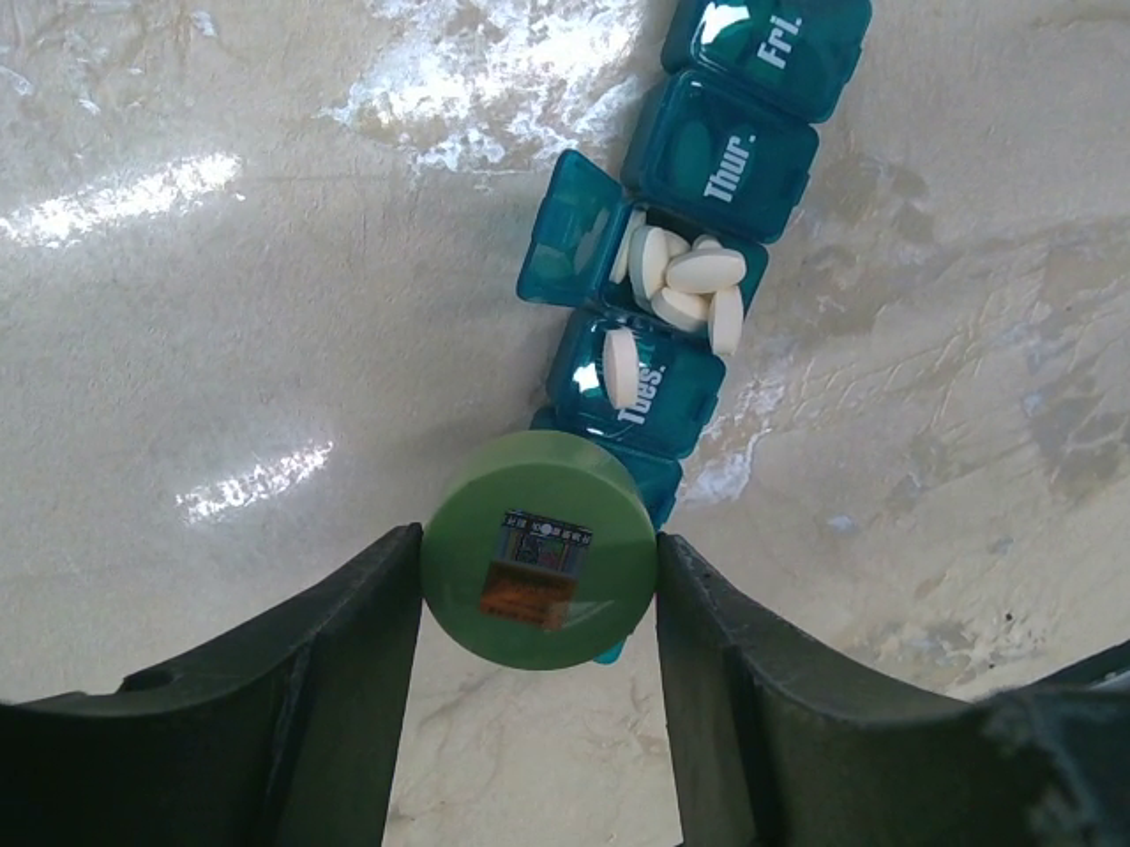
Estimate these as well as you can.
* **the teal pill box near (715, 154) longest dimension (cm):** 4.2
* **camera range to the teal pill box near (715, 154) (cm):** 15.5
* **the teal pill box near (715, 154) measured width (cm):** 2.9
